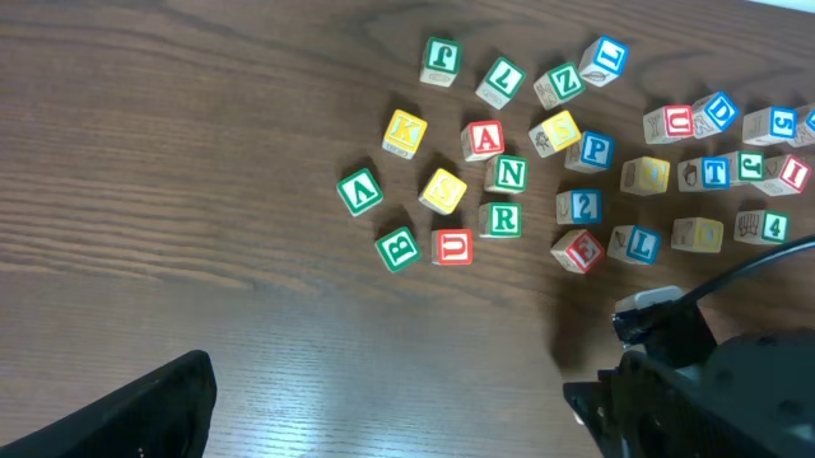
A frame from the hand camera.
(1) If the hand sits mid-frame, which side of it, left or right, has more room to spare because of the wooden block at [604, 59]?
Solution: left
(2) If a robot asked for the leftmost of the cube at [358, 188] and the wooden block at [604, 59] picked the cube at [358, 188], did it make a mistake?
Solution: no
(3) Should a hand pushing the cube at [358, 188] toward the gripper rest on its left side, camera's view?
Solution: yes
